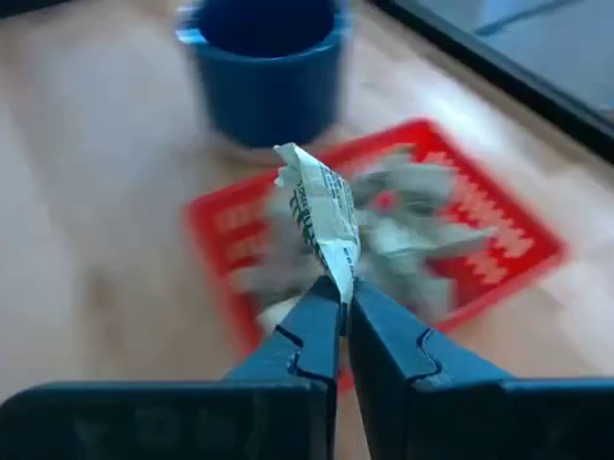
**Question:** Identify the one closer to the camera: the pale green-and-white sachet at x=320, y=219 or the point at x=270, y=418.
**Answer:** The point at x=270, y=418

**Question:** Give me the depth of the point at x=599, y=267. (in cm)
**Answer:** About 25.0 centimetres

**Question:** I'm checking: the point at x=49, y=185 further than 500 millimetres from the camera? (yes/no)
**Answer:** No

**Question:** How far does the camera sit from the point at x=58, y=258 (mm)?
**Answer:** About 254 millimetres

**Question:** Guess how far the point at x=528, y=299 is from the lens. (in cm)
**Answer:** About 23.8 centimetres

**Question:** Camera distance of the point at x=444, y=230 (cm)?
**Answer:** About 22.7 centimetres

